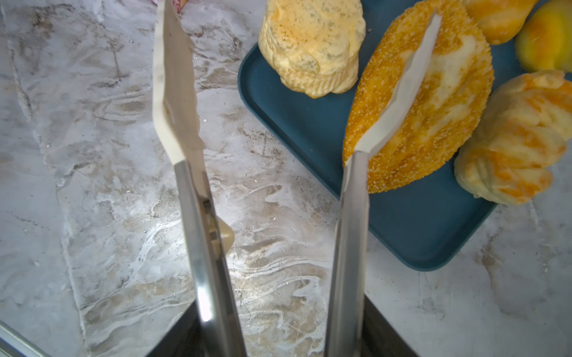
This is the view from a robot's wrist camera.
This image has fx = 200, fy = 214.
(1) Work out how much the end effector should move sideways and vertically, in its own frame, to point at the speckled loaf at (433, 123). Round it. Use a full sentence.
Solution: To line the gripper up with the speckled loaf at (433, 123) in its own frame, it should move 11 centimeters right and 6 centimeters up.
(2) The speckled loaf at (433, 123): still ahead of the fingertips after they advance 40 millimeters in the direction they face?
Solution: Yep
